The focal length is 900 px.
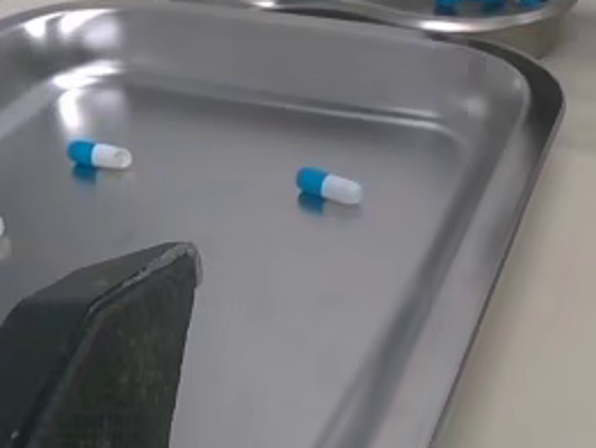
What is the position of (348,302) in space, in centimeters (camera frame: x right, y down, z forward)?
(1.3, 2.0, 22.9)

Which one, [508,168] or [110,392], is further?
[508,168]

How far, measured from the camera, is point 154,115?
0.326 m

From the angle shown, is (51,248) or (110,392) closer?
(110,392)

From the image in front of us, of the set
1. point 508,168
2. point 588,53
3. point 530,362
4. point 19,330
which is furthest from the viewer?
point 588,53

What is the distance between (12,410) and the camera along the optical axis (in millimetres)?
68

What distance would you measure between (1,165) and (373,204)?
0.123m

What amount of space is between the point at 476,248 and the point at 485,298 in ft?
0.068

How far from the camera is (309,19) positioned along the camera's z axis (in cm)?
32.8

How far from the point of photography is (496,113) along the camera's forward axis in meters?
0.278

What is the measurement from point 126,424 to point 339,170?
20.7 cm

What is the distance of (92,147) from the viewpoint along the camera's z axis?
29.7cm

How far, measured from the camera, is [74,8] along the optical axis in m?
0.354

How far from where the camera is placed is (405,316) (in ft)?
0.721

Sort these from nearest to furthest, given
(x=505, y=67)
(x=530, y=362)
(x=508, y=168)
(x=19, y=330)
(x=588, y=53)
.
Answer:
(x=19, y=330) < (x=530, y=362) < (x=508, y=168) < (x=505, y=67) < (x=588, y=53)

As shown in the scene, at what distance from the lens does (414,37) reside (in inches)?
12.17

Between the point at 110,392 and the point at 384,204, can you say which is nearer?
the point at 110,392

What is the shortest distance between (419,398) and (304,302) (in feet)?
0.200

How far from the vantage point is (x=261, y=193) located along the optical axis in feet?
0.913

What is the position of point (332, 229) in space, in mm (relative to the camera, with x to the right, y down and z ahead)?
(10, 1, 258)

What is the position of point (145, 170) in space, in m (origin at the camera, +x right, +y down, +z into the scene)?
(-0.047, -0.017, 0.295)

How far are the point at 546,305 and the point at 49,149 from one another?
17.5 cm
